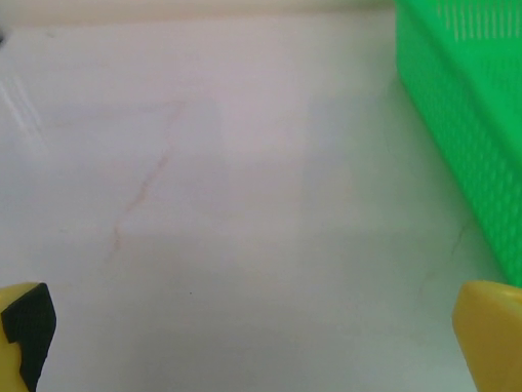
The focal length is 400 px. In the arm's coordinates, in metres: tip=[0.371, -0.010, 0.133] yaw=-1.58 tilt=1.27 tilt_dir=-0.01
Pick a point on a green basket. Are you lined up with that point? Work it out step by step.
Green basket: pixel (485, 3)
Where the gripper would land, going straight down: below the picture
Gap right in the picture ≈ 0.216 m
Gap up in the picture ≈ 0.315 m
Picture right, in the arm's axes = (cos(yaw), sin(yaw)) = (cos(-1.58), sin(-1.58)) = (-0.009, -1.000)
Picture up, in the arm's axes = (-sin(yaw), cos(yaw)) = (1.000, -0.009)
Move = gap right · picture right + gap up · picture up = 0.216 · (-0.009, -1.000) + 0.315 · (1.000, -0.009) = (0.313, -0.219) m
Target = tip + move = (0.371, -0.010) + (0.313, -0.219) = (0.684, -0.229) m
Distance to move = √(0.313² + (-0.219)²) = 0.382 m
Lined up (within 0.02 m)? 0.382 ≥ 0.02, so no
